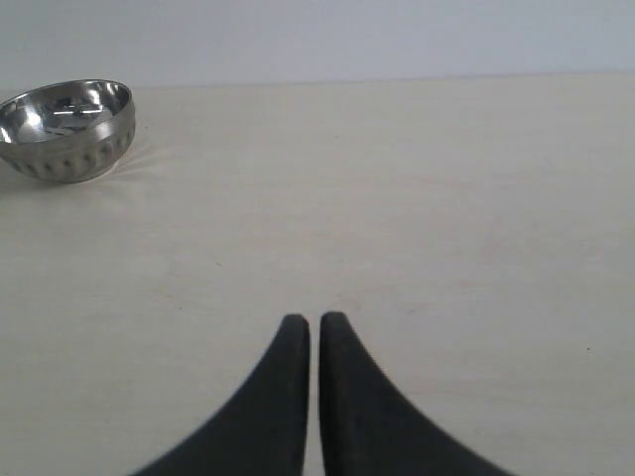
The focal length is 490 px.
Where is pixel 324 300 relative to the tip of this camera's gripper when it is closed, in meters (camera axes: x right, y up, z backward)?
(0.007, -0.026, -0.224)

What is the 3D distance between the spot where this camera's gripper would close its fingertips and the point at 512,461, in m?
0.19

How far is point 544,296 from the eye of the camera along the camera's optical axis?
1.108 feet

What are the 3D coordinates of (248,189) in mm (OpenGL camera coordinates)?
(-64, 27, -461)

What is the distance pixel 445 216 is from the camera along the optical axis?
1.352 feet

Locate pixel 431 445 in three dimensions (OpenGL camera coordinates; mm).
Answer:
(15, -30, -66)

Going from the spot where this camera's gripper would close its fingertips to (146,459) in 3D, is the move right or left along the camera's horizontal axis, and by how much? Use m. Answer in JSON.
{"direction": "left", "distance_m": 0.090}

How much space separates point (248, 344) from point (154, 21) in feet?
1.55

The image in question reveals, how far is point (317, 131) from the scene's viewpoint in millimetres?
546

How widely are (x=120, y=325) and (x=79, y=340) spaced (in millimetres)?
26

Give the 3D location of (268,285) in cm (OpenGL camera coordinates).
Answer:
(-3.5, -4.9, -36.0)

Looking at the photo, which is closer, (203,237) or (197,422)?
(197,422)

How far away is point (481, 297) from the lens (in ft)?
1.11

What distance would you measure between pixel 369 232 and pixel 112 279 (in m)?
0.20

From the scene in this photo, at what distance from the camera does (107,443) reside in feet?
0.89

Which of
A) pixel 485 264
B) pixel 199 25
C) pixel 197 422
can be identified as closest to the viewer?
pixel 197 422

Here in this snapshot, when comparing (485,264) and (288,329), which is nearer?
(288,329)

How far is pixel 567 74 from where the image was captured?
626mm

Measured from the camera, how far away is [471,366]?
297 millimetres

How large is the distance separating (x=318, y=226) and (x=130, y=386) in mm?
186

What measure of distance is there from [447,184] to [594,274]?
14.3cm

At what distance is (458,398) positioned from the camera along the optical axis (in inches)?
11.07

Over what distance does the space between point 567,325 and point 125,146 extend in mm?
405

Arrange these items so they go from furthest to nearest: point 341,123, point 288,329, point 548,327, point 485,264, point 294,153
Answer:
point 341,123 → point 294,153 → point 485,264 → point 548,327 → point 288,329

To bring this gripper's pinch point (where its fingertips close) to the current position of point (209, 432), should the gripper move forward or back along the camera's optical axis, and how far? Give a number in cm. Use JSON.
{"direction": "back", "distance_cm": 5.1}

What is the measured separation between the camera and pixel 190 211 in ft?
1.44
